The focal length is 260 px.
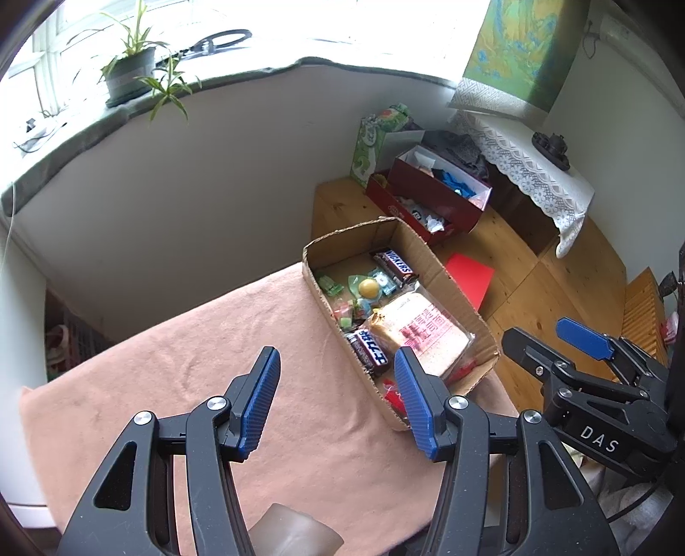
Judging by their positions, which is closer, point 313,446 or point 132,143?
point 313,446

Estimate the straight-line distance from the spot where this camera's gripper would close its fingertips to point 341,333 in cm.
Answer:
15.3

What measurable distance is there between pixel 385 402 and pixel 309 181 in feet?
2.522

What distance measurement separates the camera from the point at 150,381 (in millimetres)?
266

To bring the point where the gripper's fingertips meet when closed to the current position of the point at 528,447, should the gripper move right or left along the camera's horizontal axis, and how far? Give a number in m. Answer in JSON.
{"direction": "right", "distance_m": 0.051}

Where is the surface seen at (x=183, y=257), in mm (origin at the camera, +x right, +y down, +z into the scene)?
(-500, -90, 748)

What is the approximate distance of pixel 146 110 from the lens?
1.144ft

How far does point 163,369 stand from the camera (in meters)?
0.279

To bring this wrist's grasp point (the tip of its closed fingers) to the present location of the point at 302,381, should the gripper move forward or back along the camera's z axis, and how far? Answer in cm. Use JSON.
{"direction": "forward", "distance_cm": 17.5}

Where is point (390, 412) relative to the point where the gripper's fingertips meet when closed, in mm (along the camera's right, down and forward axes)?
(55, 98, 117)

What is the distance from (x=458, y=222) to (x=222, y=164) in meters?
0.694

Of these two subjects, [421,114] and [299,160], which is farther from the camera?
[421,114]

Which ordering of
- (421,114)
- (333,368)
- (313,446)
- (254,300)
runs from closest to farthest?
1. (313,446)
2. (333,368)
3. (254,300)
4. (421,114)

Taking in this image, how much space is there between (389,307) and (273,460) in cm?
23.0

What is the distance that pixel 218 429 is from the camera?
0.223 ft

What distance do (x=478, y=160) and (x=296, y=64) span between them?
29.69 inches

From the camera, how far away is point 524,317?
70.8 centimetres

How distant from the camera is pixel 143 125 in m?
0.372

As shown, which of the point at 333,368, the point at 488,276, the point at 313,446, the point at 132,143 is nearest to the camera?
the point at 313,446

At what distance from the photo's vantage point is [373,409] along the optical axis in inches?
11.66

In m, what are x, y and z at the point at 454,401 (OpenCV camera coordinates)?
(0.037, 0.037, 0.072)

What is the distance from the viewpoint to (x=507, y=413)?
29.8 cm

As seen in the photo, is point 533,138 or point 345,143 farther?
point 533,138

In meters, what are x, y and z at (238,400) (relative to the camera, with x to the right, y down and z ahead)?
(-0.034, 0.040, 0.080)

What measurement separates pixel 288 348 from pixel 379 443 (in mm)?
166

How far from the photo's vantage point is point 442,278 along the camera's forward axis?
1.149 feet

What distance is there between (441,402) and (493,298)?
79.6cm
